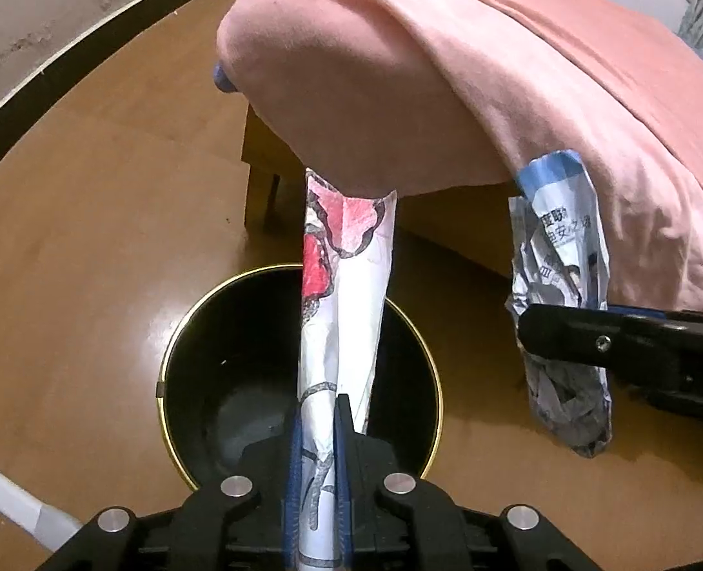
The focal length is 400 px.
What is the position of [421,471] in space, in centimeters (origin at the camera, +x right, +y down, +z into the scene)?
(6.0, 15.0, 29.6)

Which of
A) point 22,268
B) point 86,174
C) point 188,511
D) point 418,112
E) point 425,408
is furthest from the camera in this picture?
point 86,174

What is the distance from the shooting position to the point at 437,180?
1.137 ft

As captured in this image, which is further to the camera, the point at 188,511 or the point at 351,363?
the point at 351,363

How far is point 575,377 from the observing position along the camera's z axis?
0.400 feet

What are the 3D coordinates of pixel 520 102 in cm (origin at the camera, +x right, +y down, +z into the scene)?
(13.4, -14.3, 26.7)

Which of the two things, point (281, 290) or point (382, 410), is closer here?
point (281, 290)

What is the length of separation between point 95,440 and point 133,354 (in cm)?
13.3

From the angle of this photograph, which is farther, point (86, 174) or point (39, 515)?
point (86, 174)

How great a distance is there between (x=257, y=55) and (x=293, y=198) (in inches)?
16.73

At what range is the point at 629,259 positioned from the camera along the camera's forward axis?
359 millimetres

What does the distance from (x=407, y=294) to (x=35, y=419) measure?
0.611 meters

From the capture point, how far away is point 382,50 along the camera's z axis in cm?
25.1

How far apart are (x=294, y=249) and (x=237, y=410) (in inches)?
11.16

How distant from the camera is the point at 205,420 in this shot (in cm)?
43.2

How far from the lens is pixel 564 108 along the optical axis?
0.278 metres

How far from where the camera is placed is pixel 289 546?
2.40 inches

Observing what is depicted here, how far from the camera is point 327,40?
0.248m

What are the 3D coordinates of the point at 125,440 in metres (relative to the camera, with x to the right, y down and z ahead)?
(-0.292, 0.201, 0.426)

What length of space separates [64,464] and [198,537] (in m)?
0.508

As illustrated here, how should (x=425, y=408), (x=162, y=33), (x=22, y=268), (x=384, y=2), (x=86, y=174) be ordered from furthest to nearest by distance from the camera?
(x=162, y=33), (x=86, y=174), (x=22, y=268), (x=425, y=408), (x=384, y=2)

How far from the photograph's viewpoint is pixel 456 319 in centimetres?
67.4

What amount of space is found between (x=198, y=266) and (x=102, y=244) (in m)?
0.167
